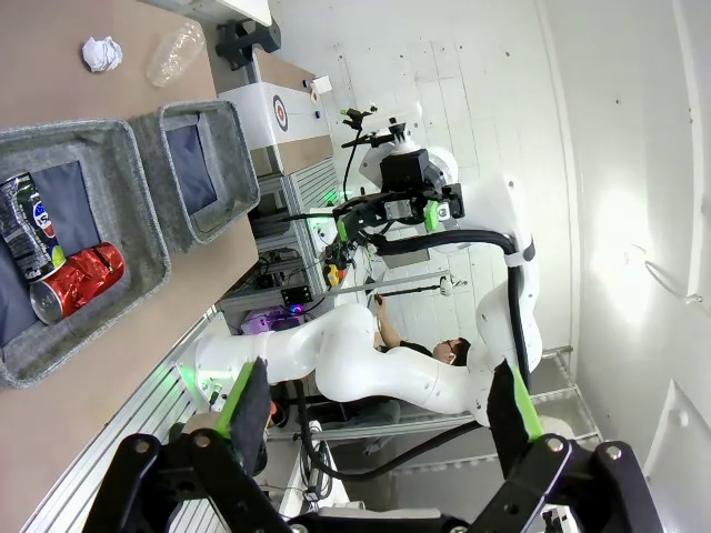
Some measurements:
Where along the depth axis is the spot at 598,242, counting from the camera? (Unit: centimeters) 282.0 centimeters
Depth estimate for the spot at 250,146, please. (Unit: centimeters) 165.2 centimeters
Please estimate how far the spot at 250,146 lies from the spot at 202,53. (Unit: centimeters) 88.3 centimeters
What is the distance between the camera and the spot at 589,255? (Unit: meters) 3.033 meters
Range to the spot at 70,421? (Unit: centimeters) 35.5 centimeters
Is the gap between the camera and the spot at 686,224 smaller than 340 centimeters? yes
